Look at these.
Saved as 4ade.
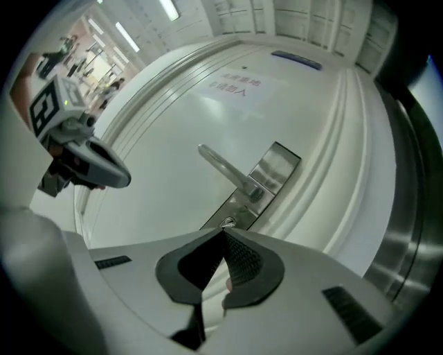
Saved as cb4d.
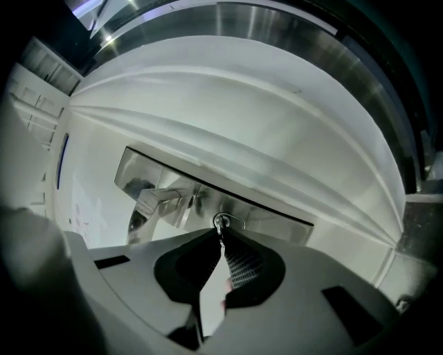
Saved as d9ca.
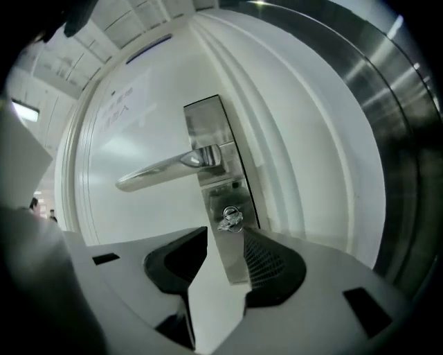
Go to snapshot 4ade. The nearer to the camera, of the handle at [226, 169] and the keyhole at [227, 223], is the handle.
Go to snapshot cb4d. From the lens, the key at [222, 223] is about 12.3 cm away.
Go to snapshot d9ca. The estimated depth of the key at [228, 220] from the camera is 13.7 cm.
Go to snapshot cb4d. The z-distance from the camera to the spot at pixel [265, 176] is 10.1 cm.
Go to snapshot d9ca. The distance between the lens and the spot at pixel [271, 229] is 13.1 cm.
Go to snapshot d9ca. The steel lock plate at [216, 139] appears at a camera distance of 14.8 cm.
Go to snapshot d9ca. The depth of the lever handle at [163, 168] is 9.1 cm.
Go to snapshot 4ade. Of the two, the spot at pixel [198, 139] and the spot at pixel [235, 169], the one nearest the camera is the spot at pixel [235, 169].
